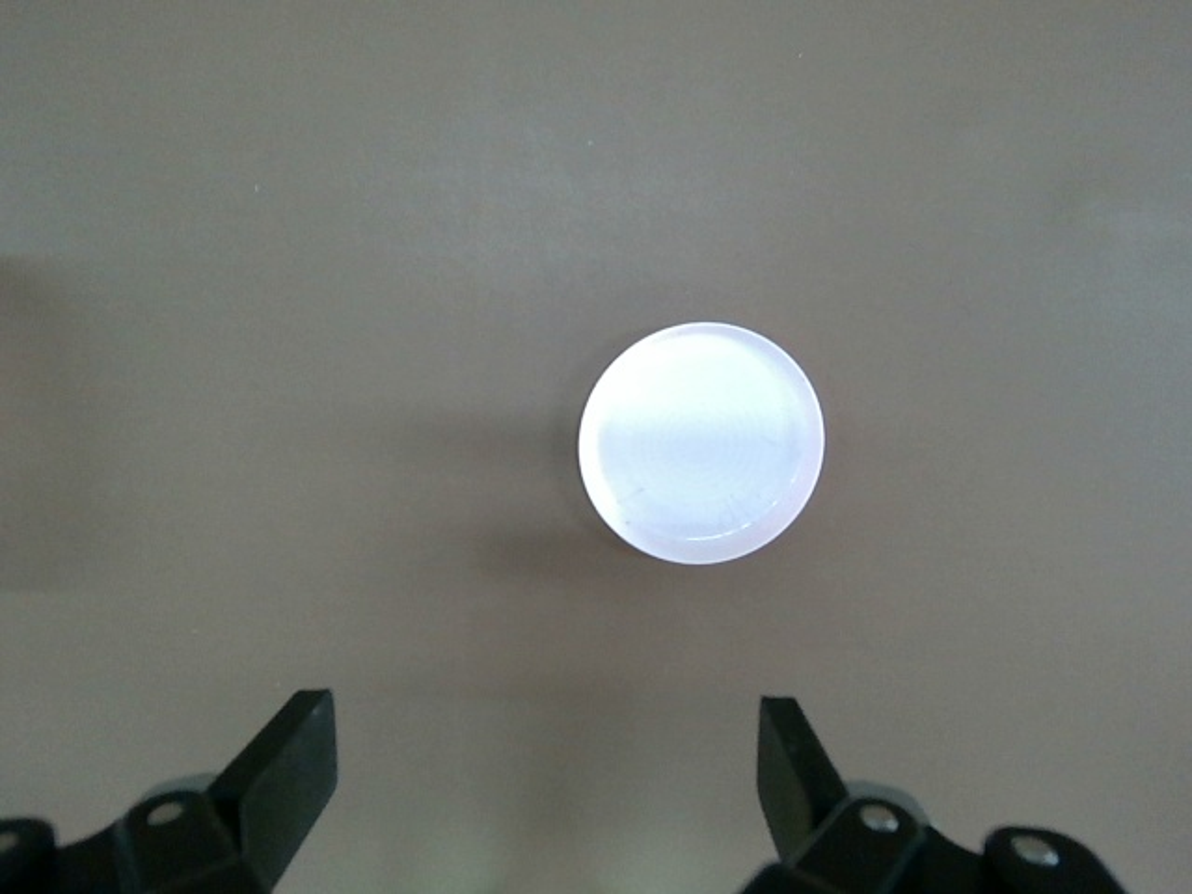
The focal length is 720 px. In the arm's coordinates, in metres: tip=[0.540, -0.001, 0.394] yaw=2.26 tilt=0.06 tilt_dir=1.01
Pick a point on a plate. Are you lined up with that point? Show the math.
Plate: at (701, 427)
Where the gripper would land: (571, 438)
Offset right in the picture ≈ 0.099 m
Offset up in the picture ≈ 0.007 m
Picture right, in the arm's axes = (cos(yaw), sin(yaw)) = (cos(2.26), sin(2.26)) = (-0.636, 0.772)
Picture up, in the arm's axes = (-sin(yaw), cos(yaw)) = (-0.772, -0.636)
Move = offset right * picture right + offset up * picture up = 0.099 * (-0.636, 0.772) + 0.007 * (-0.772, -0.636) = (-0.068, 0.072) m
Target = tip + move = (0.540, -0.001) + (-0.068, 0.072) = (0.472, 0.071) m
Distance to move = sqrt((-0.068)^2 + 0.072^2) = 0.099 m
Lined up (within 0.02 m)? 0.099 >= 0.02, so no
